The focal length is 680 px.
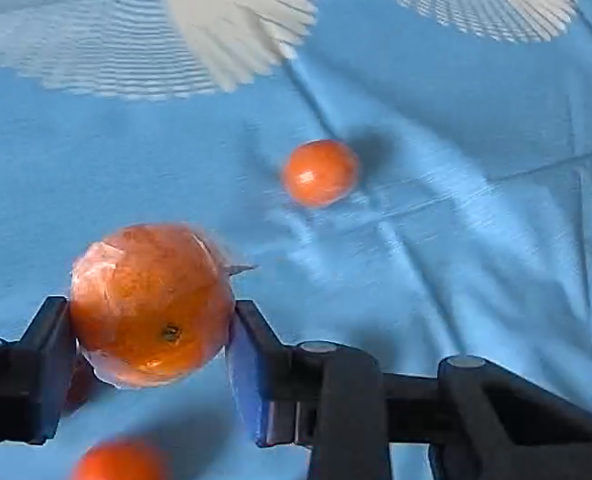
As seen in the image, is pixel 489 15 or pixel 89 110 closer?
pixel 89 110

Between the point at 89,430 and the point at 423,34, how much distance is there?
1.143 ft

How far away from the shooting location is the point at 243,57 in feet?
1.340

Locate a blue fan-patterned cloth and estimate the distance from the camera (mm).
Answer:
(495, 125), 435 mm

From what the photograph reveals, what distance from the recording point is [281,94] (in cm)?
40.0

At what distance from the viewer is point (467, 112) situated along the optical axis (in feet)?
1.425

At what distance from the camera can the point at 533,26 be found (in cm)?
51.4

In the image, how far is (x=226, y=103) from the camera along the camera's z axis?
38.5cm

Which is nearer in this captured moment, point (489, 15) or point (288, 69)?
point (288, 69)

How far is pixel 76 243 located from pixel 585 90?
15.36 inches

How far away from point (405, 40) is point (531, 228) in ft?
0.521

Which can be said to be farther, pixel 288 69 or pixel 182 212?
pixel 288 69

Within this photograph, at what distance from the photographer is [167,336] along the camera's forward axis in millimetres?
133

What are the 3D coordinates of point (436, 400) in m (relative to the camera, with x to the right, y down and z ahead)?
(0.022, 0.024, 0.101)

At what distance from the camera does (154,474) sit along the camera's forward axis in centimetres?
24.7

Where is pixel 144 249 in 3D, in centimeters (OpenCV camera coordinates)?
(-3.1, 0.2, 13.6)

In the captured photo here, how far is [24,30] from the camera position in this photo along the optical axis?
37.3 cm

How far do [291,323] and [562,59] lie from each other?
0.330 m
